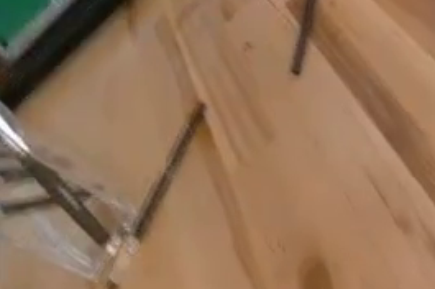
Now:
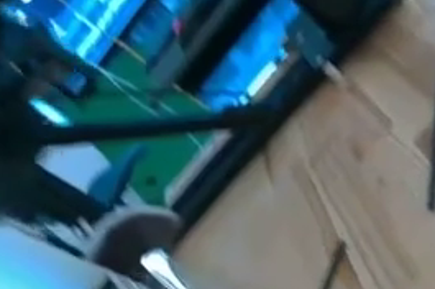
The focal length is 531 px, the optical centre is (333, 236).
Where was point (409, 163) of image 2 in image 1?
[279, 27]
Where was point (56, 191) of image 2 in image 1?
out of view
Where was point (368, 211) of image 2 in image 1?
[232, 73]
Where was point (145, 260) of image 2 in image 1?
out of view
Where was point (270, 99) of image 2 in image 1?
out of view
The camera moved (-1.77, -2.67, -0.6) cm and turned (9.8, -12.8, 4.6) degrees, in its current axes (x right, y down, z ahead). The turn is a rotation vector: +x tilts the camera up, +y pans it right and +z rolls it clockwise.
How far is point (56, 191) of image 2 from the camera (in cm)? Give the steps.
Match in image 1: out of view, so can't triangulate
Depth by eye: about 58.3 cm
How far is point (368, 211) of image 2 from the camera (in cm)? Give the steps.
Match in image 1: (232, 73)
Lens distortion: small
With the camera's turn undone = (232, 73) rotated by (-9.8, 12.8, -4.6) degrees = (345, 174)
Disparity in y = 174 - 211 = -37 px
Pixels from centre = 174 - 236 = -62 px
Depth = (focal length * move down - pixels from centre * move ahead) / disparity = (531 * (-2.67) - (-62) * (-0.6)) / (-37) = (-1417.77 - 37.2) / (-37) = -1454.97 / (-37) = 39.3 cm
